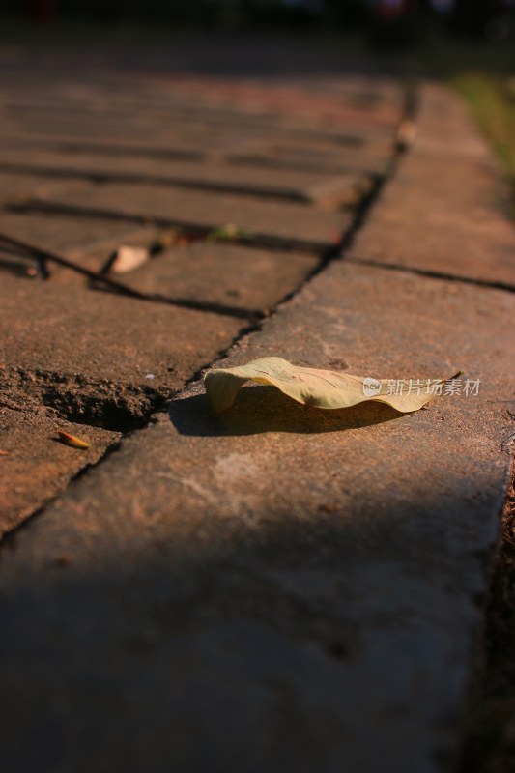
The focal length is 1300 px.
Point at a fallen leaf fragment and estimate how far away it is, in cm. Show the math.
Position in the image: (318, 386)
Edge pixels: (204, 380), (442, 391)
Size in pixels = √((442 − 204)² + (391 − 380)²) = 238 px
True size ≈ 7.2 cm
Depth = focal length × true size / size in pixels = 1300 × 7.2 / 238 = 39.3 cm
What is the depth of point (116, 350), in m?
0.446
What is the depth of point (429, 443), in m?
0.386
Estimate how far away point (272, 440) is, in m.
0.379
